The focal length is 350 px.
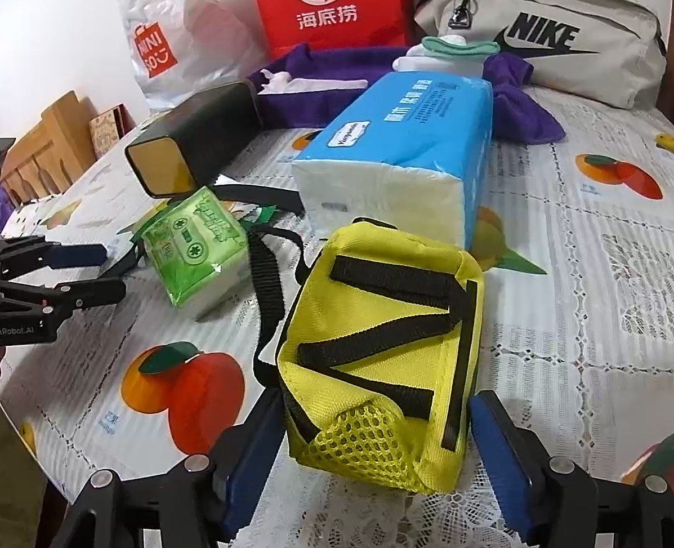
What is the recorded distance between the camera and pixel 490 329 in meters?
0.144

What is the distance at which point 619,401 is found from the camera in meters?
0.103

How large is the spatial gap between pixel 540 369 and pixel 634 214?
15.8 centimetres

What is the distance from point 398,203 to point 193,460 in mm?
136

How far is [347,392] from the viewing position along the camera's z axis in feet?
0.333

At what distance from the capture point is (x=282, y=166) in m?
0.281

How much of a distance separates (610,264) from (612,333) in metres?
0.050

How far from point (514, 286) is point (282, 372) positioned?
118mm

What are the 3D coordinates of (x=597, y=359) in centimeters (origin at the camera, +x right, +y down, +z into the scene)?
(11.6, 3.6, 11.9)

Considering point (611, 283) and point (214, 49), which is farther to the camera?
point (214, 49)

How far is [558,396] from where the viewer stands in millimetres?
114

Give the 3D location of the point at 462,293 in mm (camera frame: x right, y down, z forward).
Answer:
(51, 8, 134)

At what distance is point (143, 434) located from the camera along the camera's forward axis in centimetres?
14.1

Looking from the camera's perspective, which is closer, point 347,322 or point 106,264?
point 347,322

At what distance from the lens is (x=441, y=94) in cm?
19.1

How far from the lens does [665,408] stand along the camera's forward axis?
0.092m

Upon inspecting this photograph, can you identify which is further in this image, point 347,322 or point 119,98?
point 119,98
